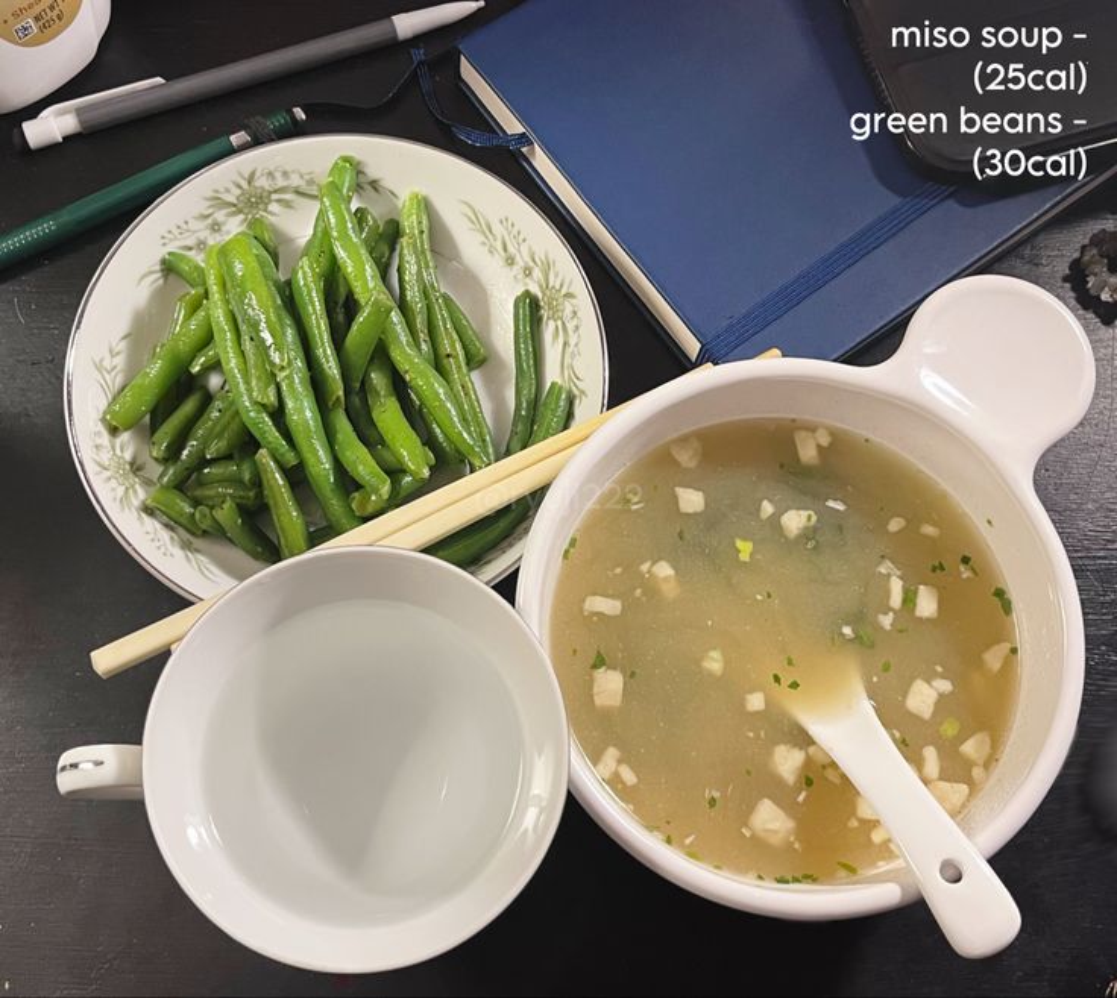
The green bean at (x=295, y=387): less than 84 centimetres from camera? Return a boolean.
true
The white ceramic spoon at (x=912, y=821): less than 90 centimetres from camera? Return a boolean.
true
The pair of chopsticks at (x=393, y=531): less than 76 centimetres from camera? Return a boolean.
true
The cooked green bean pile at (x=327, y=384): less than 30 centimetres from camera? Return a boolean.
false
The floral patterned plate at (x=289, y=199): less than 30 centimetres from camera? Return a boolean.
false
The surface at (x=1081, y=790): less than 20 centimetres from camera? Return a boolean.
false
